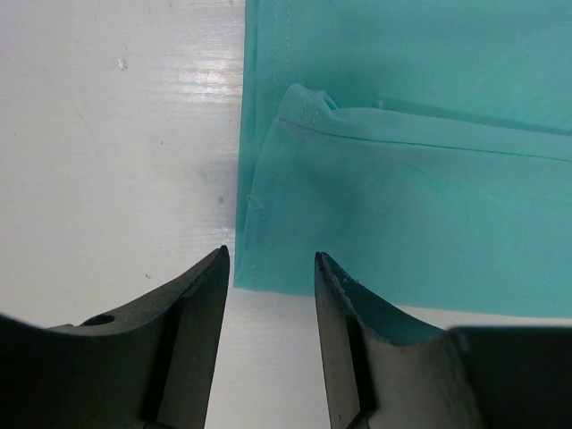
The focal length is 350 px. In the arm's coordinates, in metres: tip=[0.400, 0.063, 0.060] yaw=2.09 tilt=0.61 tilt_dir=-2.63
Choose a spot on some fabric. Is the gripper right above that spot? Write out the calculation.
Fabric: at (430, 182)
Spot straight below the gripper: (274, 228)
Gap right in the picture ≈ 0.083 m
Gap up in the picture ≈ 0.026 m
Picture right, in the arm's axes = (cos(yaw), sin(yaw)) = (cos(2.09), sin(2.09)) = (-0.496, 0.868)
Picture up, in the arm's axes = (-sin(yaw), cos(yaw)) = (-0.868, -0.496)
Move = gap right * picture right + gap up * picture up = 0.083 * (-0.496, 0.868) + 0.026 * (-0.868, -0.496) = (-0.064, 0.059) m
New position = tip + move = (0.400, 0.063) + (-0.064, 0.059) = (0.336, 0.122) m
Distance to move = sqrt((-0.064)^2 + 0.059^2) = 0.087 m
Lined up (within 0.02 m)? 0.087 >= 0.02, so no
